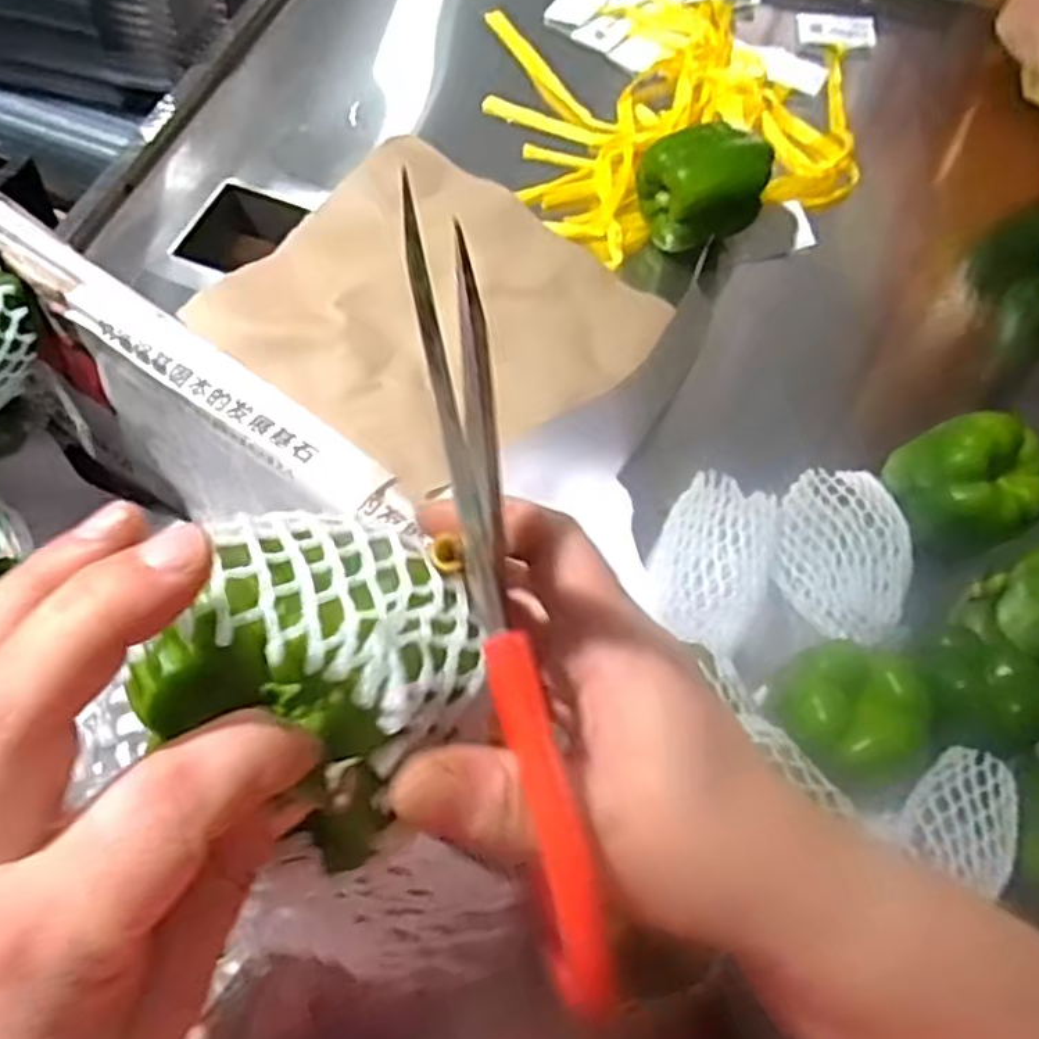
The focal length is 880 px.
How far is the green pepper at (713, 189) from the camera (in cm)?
73.6
